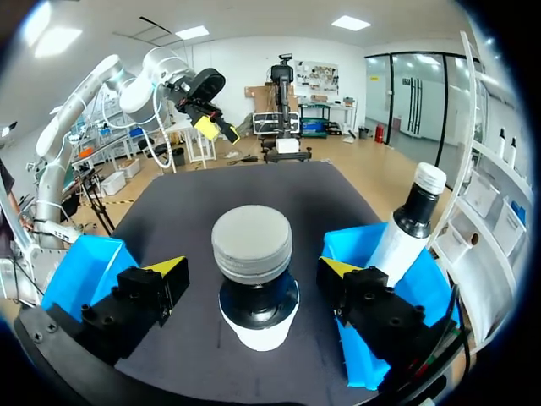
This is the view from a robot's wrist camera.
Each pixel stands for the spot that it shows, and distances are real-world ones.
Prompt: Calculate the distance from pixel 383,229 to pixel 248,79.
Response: About 413.1 centimeters apart.

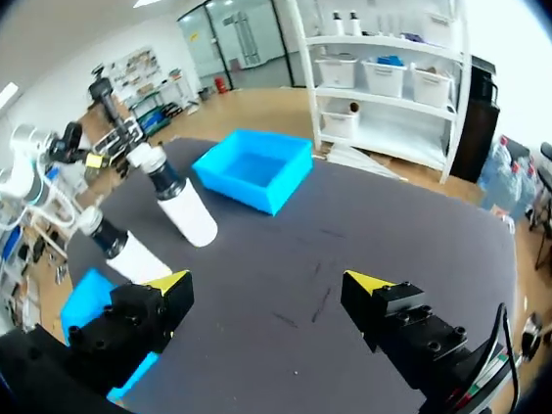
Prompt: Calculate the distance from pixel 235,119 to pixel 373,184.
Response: About 271.8 centimeters apart.

